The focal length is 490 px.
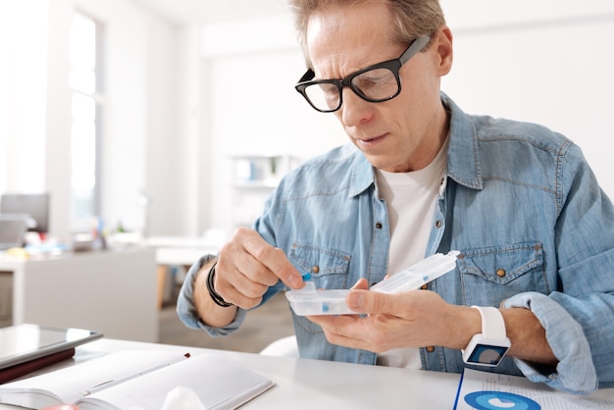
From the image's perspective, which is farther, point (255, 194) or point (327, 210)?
point (255, 194)

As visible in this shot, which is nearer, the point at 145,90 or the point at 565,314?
the point at 565,314

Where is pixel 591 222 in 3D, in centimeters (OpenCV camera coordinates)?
(55, 3, 94)

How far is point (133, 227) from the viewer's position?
5.75 metres

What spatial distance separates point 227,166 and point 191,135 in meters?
0.59

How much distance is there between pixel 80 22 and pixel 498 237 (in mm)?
5655

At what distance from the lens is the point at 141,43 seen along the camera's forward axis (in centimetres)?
575

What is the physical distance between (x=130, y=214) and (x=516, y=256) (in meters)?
5.39

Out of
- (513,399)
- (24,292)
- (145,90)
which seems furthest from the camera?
(145,90)

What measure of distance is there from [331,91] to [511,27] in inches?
195

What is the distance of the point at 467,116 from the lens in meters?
1.20

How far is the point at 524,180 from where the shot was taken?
3.46ft

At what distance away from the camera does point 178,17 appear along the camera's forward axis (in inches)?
240

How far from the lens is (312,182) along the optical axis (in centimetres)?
126

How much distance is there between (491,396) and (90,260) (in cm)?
235

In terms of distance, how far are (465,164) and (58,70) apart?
4492 millimetres

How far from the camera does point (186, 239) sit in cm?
490

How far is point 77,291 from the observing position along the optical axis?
8.14 ft

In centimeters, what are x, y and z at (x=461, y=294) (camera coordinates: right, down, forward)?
(33, 19, 104)

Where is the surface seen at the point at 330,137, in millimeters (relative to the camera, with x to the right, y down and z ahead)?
(278, -809, 5852)

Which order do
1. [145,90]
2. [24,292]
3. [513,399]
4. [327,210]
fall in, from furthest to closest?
[145,90] → [24,292] → [327,210] → [513,399]

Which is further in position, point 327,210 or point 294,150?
point 294,150

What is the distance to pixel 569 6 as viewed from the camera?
488cm
